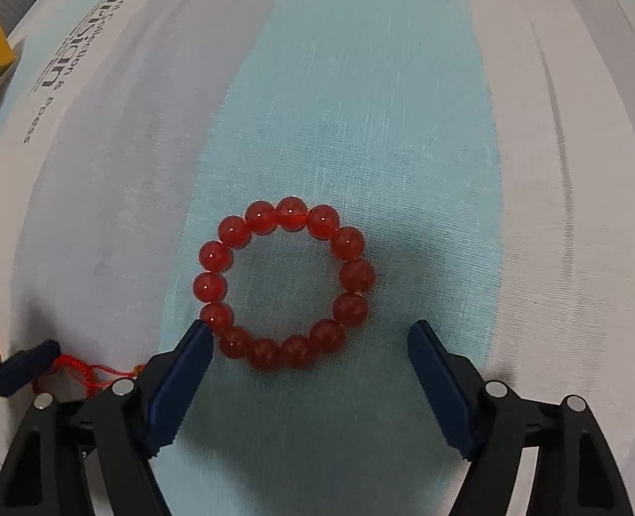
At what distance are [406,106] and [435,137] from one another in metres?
0.022

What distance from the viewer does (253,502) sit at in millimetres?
110

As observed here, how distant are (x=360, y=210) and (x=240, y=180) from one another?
0.182 feet

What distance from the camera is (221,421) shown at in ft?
0.385

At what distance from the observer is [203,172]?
0.136m

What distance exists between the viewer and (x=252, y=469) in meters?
0.113

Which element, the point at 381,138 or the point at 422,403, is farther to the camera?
the point at 381,138

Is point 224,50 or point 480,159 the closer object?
point 480,159

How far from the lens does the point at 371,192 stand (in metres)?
0.128

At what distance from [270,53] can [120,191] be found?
0.378ft

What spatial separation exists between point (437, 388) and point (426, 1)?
235 millimetres

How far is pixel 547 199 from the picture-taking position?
0.394ft

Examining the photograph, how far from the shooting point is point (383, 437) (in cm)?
11.0

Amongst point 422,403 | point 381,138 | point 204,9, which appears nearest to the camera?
point 422,403

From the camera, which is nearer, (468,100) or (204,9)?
(468,100)

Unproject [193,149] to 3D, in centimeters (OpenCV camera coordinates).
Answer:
(-6.2, -5.4, 13.9)

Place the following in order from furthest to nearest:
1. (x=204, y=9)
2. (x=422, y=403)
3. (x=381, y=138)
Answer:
1. (x=204, y=9)
2. (x=381, y=138)
3. (x=422, y=403)

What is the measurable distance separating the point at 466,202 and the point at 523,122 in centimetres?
6.8

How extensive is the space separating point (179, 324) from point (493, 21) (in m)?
0.276

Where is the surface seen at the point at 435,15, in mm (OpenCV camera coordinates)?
(81, -162, 148)

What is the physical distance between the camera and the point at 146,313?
127 mm

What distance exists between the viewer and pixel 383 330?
11.8 centimetres

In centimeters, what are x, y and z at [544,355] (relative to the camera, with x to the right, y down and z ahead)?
(10.4, 4.6, 10.8)
